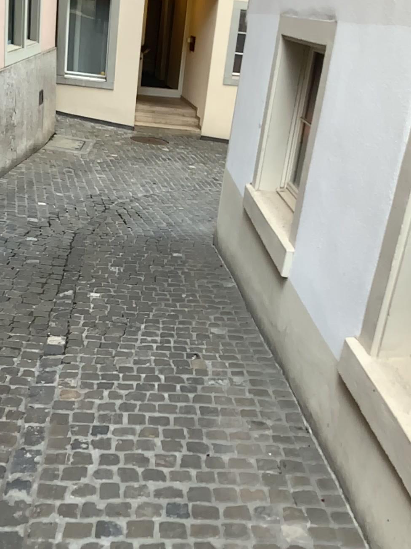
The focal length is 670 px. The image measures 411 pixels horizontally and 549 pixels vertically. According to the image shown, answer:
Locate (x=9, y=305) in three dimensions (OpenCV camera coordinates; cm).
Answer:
(-125, 19, 421)

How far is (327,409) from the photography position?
2864 mm

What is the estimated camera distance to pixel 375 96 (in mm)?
2666

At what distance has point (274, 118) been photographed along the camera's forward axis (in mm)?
4792

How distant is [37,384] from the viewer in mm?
3253

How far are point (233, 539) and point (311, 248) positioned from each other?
1499 millimetres

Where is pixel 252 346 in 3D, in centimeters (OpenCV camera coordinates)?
(28, 43, 400)

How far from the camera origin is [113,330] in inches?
158

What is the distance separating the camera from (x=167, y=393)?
330cm

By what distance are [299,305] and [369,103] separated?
44.6 inches

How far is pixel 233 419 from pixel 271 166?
232cm

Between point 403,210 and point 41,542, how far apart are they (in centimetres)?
168

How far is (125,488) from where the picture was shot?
2.55m

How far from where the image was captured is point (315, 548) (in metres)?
2.32

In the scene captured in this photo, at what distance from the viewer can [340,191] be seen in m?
2.99

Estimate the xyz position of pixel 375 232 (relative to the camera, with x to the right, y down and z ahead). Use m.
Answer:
(0.65, -0.16, 2.58)
